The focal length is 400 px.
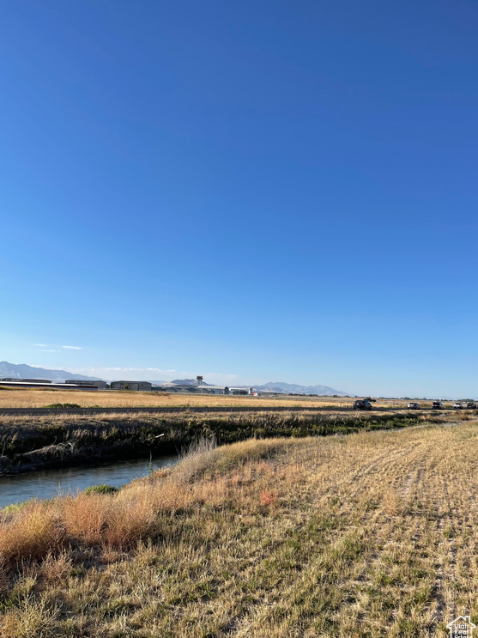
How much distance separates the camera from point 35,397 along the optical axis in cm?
5887

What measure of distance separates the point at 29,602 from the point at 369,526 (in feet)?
23.6

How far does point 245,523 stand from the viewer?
965 centimetres

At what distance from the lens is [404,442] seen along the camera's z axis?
26813 mm

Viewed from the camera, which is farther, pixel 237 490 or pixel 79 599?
pixel 237 490

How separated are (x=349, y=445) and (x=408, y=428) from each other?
20496mm

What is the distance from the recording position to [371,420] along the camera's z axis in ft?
167

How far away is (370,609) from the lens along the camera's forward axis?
580 centimetres

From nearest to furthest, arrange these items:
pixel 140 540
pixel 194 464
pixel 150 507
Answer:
pixel 140 540
pixel 150 507
pixel 194 464

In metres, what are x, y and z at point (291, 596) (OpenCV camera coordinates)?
(0.80, 4.27, 6.09)

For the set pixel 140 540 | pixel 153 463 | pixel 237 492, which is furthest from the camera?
pixel 153 463

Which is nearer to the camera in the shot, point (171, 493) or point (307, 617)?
point (307, 617)

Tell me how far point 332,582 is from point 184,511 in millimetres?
4819

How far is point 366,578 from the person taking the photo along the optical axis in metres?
6.85

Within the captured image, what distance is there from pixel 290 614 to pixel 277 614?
0.60 ft

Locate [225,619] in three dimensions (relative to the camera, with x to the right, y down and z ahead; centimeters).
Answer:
(-19, 418, 548)

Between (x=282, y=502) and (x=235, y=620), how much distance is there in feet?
20.4

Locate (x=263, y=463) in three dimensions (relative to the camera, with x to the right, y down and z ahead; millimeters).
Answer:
(1087, 6605, 18077)

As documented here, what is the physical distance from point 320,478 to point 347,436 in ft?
57.4

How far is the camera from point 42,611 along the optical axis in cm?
542

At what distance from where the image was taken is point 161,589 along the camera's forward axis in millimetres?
6254

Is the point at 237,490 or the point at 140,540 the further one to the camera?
the point at 237,490

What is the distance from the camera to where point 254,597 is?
6.11 meters
